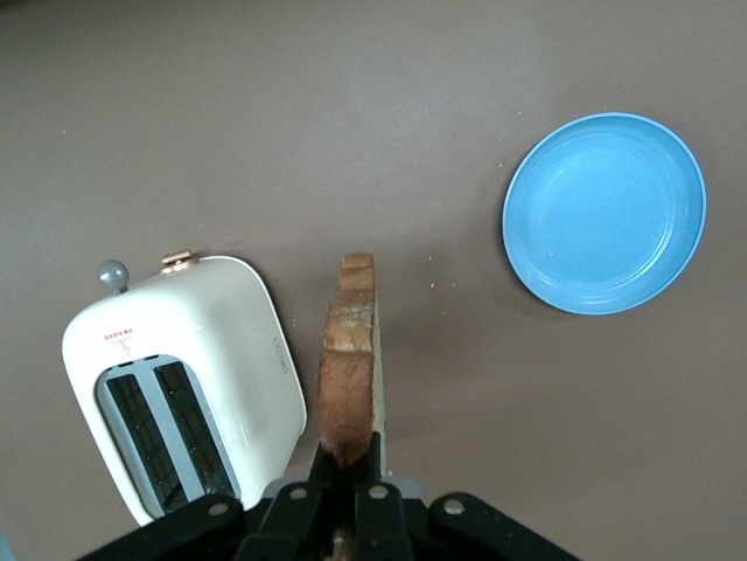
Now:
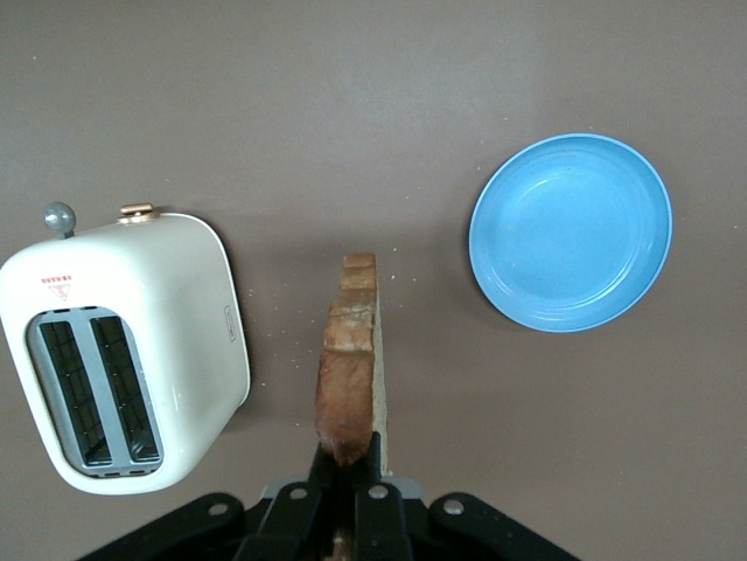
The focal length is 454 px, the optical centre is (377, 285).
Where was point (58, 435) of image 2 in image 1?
[136, 488]
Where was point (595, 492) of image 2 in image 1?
[673, 474]
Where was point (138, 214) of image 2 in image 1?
[178, 262]
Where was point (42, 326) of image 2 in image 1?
[108, 382]
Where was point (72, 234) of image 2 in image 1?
[126, 288]
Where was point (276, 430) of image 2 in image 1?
hidden
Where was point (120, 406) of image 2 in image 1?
[191, 450]
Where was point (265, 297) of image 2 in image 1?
[309, 325]
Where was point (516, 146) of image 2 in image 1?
[534, 138]
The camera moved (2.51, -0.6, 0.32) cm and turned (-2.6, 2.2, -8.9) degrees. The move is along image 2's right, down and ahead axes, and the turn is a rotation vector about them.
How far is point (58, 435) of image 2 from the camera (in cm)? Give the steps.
In image 1: (136, 488)
Lens distortion: small
Corrected for the turn = (136, 488) rotated by (2.6, -2.2, 8.9) degrees = (90, 427)
Shift in x = 90 − 58 = 32 px
Pixels from centre = 90 − 377 = -287 px
Depth = (focal length × move right − pixels from centre × move ahead) / shift = (454 × 2.51 − (-287) × 0.32) / 32 = (1139.54 − (-91.84)) / 32 = 1231.38 / 32 = 38.5 cm
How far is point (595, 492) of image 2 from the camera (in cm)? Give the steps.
In image 1: (673, 474)
Lens distortion: small
Corrected for the turn = (673, 474) rotated by (2.6, -2.2, 8.9) degrees = (614, 487)
Shift in x = 614 − 595 = 19 px
Pixels from centre = 614 − 377 = 237 px
Depth = (focal length × move right − pixels from centre × move ahead) / shift = (454 × 2.51 − 237 × 0.32) / 19 = (1139.54 − 75.84) / 19 = 1063.7 / 19 = 56.0 cm
